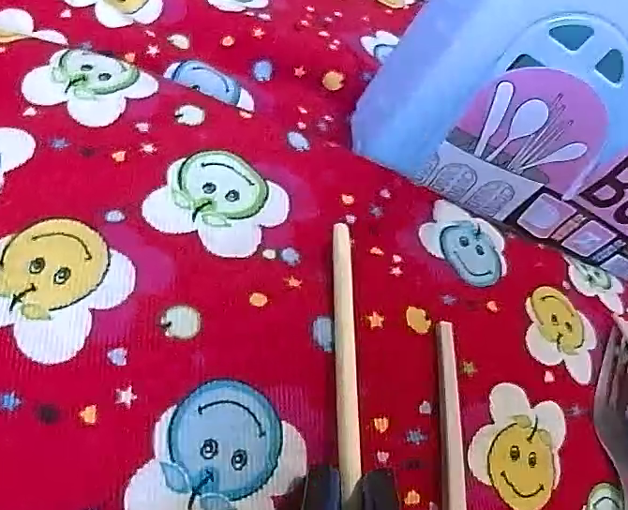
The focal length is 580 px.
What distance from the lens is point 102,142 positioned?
0.153m

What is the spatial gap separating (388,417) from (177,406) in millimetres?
53

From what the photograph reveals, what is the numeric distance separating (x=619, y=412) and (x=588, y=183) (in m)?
0.084

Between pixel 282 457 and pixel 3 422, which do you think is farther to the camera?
pixel 282 457

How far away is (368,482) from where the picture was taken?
10.8 centimetres

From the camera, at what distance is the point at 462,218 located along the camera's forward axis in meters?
0.202

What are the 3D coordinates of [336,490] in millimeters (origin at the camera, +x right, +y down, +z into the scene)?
(4, 46, 107)

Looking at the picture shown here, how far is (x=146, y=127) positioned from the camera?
0.163 meters

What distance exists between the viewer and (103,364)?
0.380 feet

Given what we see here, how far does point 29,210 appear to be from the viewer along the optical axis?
131mm

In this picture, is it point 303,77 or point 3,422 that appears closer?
point 3,422

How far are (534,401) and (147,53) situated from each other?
0.177 m

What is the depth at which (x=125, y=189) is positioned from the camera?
5.76 inches

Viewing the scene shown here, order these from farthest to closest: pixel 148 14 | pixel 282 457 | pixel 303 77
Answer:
1. pixel 303 77
2. pixel 148 14
3. pixel 282 457

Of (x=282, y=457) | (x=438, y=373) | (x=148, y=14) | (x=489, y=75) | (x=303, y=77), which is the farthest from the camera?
(x=303, y=77)

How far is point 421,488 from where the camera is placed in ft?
0.428

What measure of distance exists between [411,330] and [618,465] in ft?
0.282

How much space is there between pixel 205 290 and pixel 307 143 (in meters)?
0.073

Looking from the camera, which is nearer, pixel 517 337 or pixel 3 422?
pixel 3 422

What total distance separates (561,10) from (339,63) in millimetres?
106

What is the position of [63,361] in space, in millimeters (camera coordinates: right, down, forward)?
(-53, 21, 112)

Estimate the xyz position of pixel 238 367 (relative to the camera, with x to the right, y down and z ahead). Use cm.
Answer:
(-1.7, 2.5, 12.8)

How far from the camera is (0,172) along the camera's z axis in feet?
0.435
